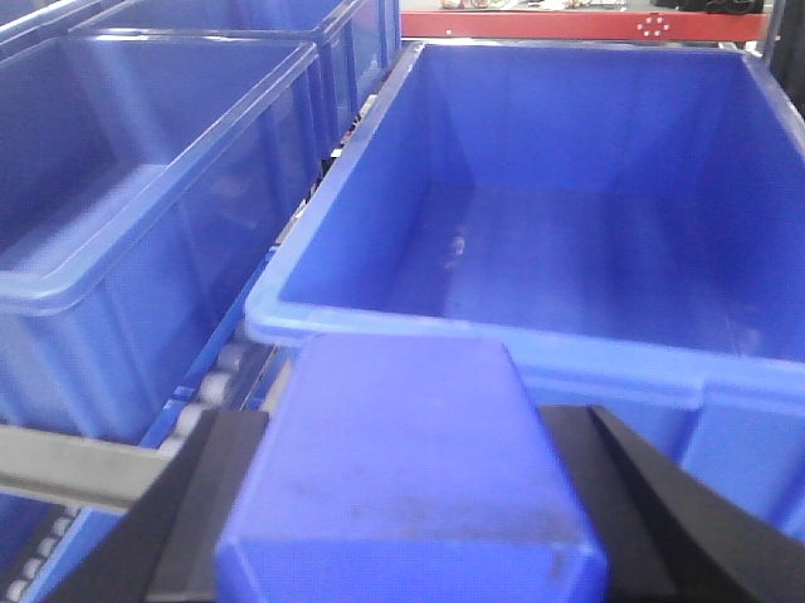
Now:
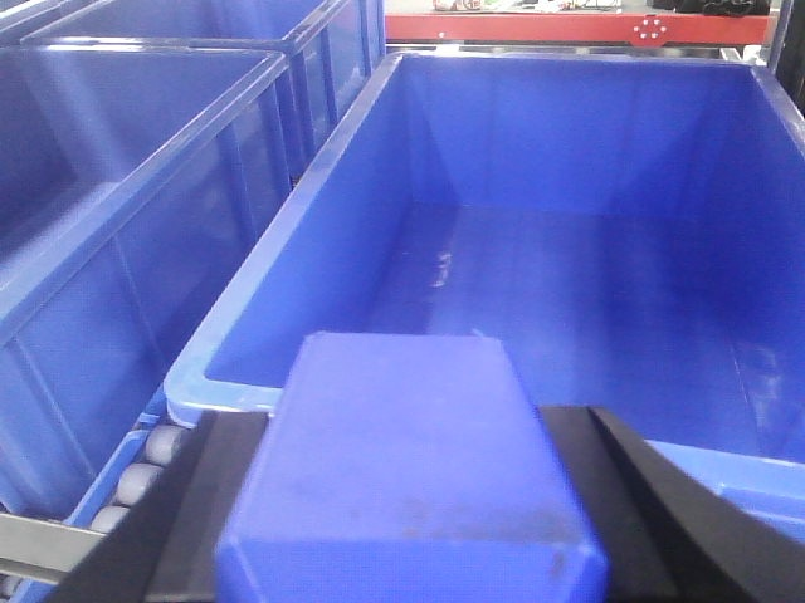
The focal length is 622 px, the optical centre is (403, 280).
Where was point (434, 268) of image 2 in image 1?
[453, 238]
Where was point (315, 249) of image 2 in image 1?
[353, 212]
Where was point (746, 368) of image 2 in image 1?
[735, 324]
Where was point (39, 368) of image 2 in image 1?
[120, 310]
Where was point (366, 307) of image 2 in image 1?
[392, 272]
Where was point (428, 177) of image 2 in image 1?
[445, 158]
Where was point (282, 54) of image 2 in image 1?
[313, 44]
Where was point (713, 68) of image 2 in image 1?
[709, 56]
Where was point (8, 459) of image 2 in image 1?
[91, 389]
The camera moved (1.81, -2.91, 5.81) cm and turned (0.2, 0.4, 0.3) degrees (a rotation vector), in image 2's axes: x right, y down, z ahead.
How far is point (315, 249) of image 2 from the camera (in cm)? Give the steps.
Match in image 1: (353, 212)
Lens distortion: small
Corrected for the turn = (353, 212) rotated by (-0.2, -0.4, -0.3) degrees = (348, 214)
Parallax in y = 214 − 249 = -35 px
Pixels from centre = 214 − 280 = -66 px
Depth = (focal length × move down − pixels from centre × move ahead) / parallax = (622 × (-2.91) − (-66) × 5.81) / (-35) = (-1810.02 − (-383.46)) / (-35) = -1426.56 / (-35) = 40.8 cm
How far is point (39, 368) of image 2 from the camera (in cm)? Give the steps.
Match in image 1: (120, 310)
Lens distortion: small
Corrected for the turn = (120, 310) rotated by (-0.2, -0.4, -0.3) degrees = (115, 314)
Parallax in x = 115 − 39 = 76 px
Pixels from centre = 115 − 403 = -288 px
Depth = (focal length × move right − pixels from centre × move ahead) / parallax = (622 × 1.81 − (-288) × 5.81) / 76 = (1125.82 − (-1673.28)) / 76 = 2799.1 / 76 = 36.8 cm
